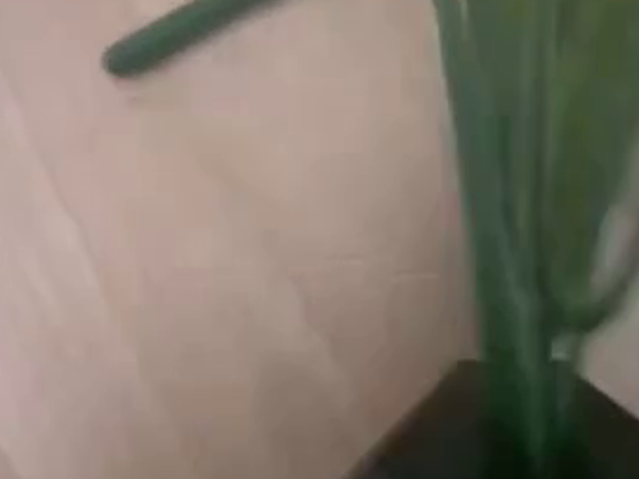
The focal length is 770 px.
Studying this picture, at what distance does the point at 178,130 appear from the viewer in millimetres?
109

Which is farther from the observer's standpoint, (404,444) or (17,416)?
(17,416)

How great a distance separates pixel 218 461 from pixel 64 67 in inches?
2.28

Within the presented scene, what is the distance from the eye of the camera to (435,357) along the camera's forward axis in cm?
9.9

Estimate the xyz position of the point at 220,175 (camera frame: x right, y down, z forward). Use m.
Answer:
(-0.013, -0.009, 0.107)

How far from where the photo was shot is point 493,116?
0.100 metres

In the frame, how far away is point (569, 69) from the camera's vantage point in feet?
0.329

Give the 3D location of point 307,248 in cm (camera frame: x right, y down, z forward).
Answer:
(-0.1, 0.1, 10.5)

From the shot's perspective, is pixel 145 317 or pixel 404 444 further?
pixel 145 317

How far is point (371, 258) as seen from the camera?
0.103 meters

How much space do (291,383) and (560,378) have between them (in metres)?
0.035

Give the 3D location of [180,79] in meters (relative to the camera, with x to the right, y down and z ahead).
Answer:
(-0.019, -0.022, 0.110)

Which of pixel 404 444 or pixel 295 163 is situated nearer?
pixel 404 444

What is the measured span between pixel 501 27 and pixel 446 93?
0.012m

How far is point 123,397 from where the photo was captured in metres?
0.104

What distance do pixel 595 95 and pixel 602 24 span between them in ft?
0.033

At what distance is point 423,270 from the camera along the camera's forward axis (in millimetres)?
101

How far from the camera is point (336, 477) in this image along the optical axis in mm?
100

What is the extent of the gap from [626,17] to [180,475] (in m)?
0.086

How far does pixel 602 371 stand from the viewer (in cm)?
9.4

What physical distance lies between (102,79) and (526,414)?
7.3 centimetres
